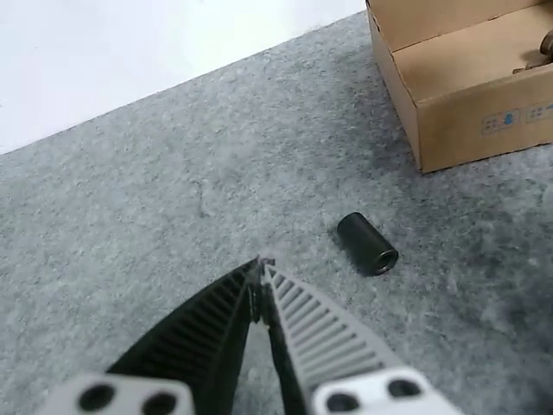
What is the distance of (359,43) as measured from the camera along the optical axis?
359 millimetres

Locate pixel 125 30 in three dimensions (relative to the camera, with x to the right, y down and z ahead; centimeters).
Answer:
(-15.3, -17.8, 39.3)

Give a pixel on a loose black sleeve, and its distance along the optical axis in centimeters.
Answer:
(366, 244), 20.4 centimeters

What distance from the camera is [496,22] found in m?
0.306

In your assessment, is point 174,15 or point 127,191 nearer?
point 127,191

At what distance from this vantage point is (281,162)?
29.1cm

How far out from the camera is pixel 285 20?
39.9 cm

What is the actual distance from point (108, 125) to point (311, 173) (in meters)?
0.266

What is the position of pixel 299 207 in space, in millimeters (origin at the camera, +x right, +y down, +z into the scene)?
(14, -1, 255)

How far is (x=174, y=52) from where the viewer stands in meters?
0.412

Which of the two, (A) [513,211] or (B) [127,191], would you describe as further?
(B) [127,191]

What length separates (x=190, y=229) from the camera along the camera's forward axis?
27.8cm

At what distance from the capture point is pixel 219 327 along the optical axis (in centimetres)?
9.9

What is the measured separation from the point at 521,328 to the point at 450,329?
2.8 centimetres

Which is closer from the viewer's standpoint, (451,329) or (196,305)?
(196,305)

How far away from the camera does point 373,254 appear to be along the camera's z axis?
19.8cm

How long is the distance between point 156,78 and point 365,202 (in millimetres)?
301

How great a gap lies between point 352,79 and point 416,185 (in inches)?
5.30
